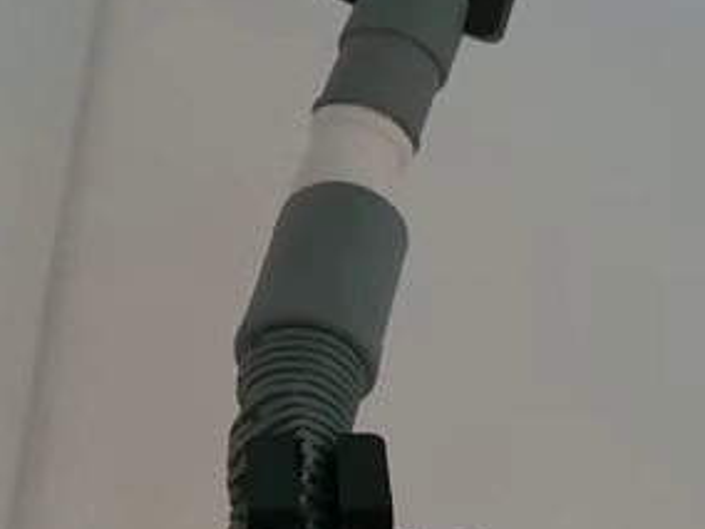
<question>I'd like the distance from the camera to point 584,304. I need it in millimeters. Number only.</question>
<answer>505</answer>
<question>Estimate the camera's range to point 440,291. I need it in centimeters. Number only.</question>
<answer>51.2</answer>
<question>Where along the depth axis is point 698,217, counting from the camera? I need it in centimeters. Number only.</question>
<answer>53.2</answer>
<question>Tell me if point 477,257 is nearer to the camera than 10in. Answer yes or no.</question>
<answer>no</answer>
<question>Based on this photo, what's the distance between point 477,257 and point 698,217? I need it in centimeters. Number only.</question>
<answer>11.8</answer>
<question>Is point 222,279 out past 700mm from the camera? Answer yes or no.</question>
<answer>no</answer>
